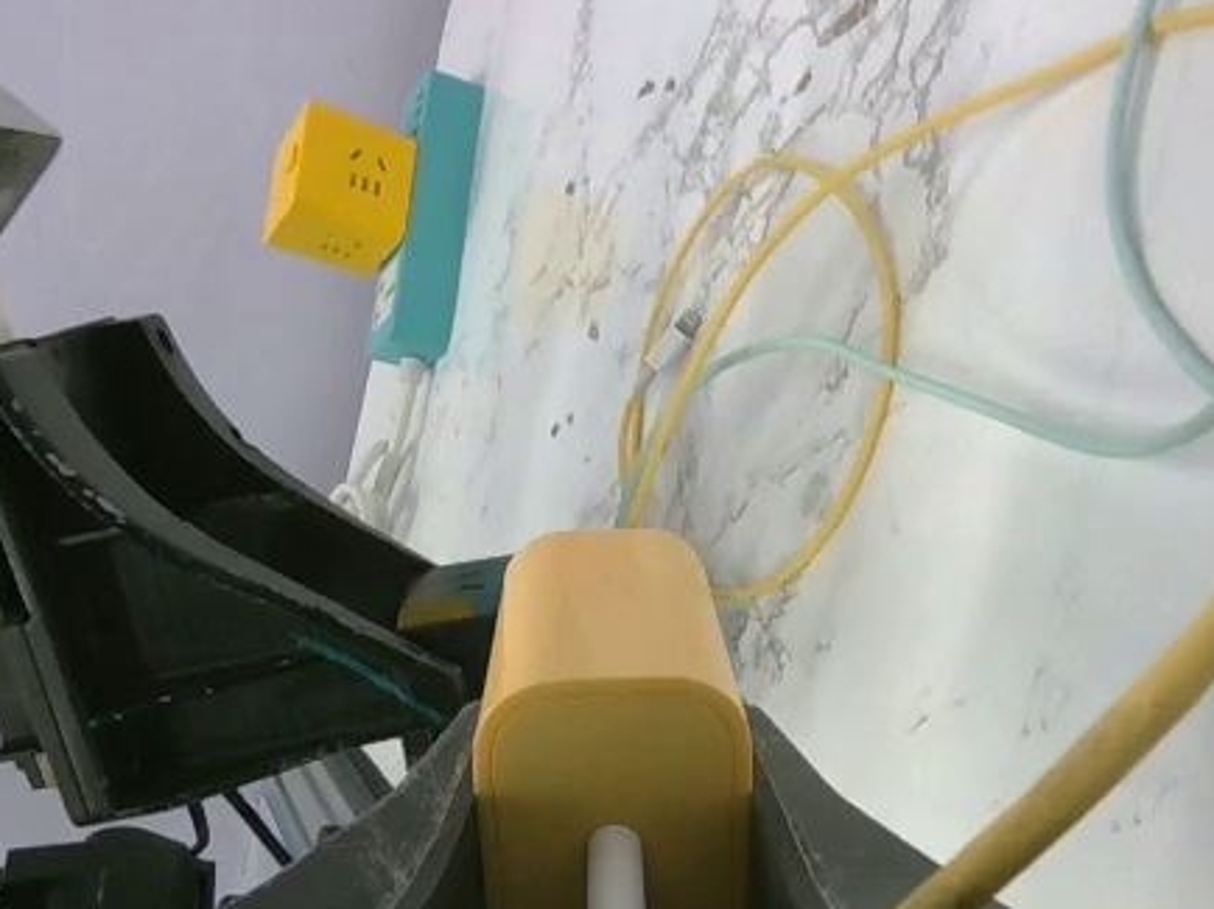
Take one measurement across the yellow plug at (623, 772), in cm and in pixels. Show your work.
Physical size ≈ 2.8 cm
Edge pixels: (477, 777), (751, 768)
Size in the image = sqrt((751 - 477)^2 + (777 - 768)^2) = 274 px
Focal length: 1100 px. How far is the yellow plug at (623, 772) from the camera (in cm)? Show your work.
Depth = focal length * physical size / size in the image = 1100 * 2.8 / 274 = 11.2 cm
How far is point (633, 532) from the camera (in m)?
0.143
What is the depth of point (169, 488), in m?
0.295
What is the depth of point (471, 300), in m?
0.547
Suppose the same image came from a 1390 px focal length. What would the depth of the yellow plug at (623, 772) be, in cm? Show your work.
Depth = focal length * physical size / size in the image = 1390 * 2.8 / 274 = 14.2 cm
